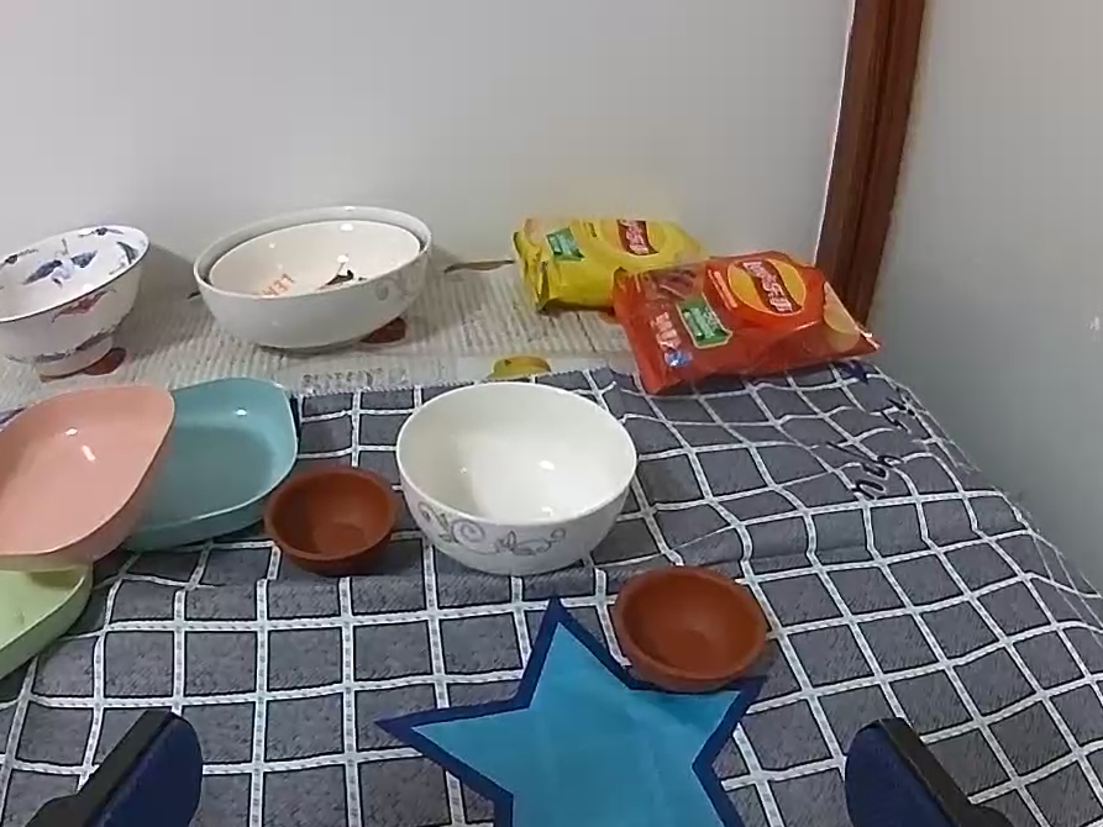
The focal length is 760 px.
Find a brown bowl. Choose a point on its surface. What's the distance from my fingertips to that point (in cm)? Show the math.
Where the fingertips would meet: at (530, 713), depth ≈ 12.9 cm
Brown bowl: at (691, 628), depth ≈ 36.4 cm
Forward = object depth − fingertip depth = 36.4 − 12.9 = 23.5 cm
Right of the fingertips ≈ 8.0 cm
Down from the fingertips ≈ 2.5 cm
Straight-line distance = √(forward² + right² + down²) = √(23.5² + 8.0² + 2.5²) = 24.9 cm
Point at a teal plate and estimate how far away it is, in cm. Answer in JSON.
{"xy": [231, 449], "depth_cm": 47.5}
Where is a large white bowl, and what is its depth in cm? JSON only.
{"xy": [382, 243], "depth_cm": 64.0}
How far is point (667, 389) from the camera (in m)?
0.545
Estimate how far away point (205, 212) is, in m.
0.635
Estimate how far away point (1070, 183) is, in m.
0.448
